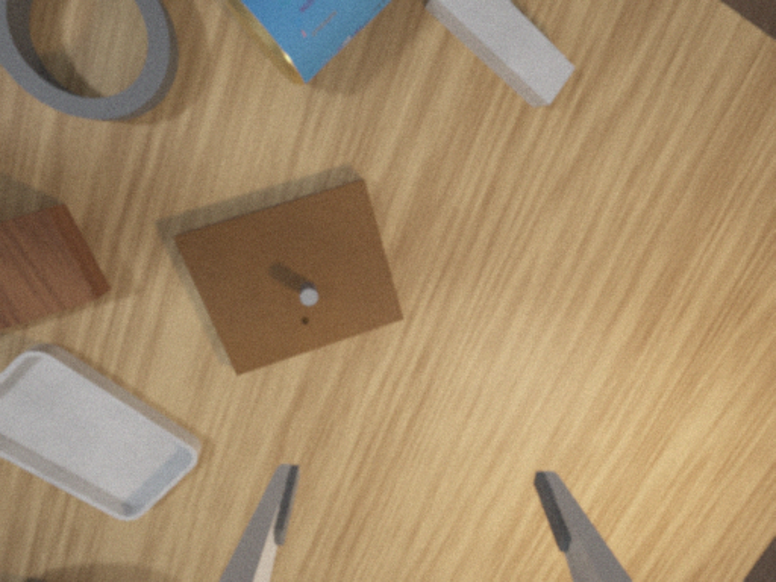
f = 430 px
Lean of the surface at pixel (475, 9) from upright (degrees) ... 90
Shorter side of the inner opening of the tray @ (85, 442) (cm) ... 9
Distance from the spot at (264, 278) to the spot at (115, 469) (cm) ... 22
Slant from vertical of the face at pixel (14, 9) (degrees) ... 0
